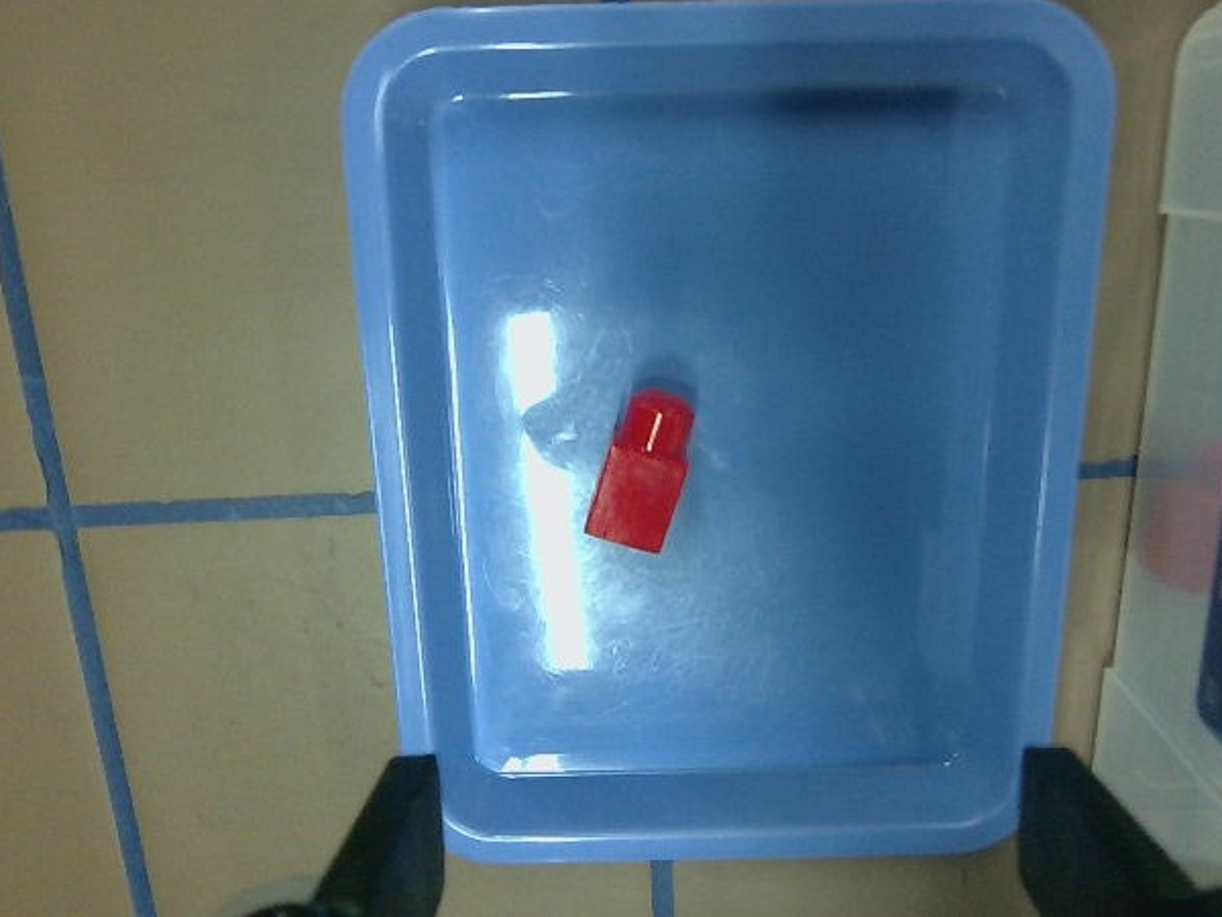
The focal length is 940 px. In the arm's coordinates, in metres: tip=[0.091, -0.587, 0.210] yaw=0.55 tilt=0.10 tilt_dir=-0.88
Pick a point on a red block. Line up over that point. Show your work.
Red block: pixel (638, 490)
Going straight down, the gripper lands at: (680, 479)
Offset right in the image: about -0.015 m
Offset up in the image: about -0.004 m
Image right, in the arm's axes = (cos(yaw), sin(yaw)) = (cos(0.55), sin(0.55)) = (0.853, 0.523)
Image up, in the arm's axes = (-sin(yaw), cos(yaw)) = (-0.523, 0.853)
Move = offset right * image right + offset up * image up = -0.015 * (0.853, 0.523) + (-0.004) * (-0.523, 0.853) = (-0.011, -0.011) m
Target = tip + move = (0.091, -0.587) + (-0.011, -0.011) = (0.080, -0.598) m
Length of the move = sqrt((-0.011)^2 + (-0.011)^2) = 0.016 m
Lined up before the move (within 0.02 m)? 0.016 < 0.02, so yes
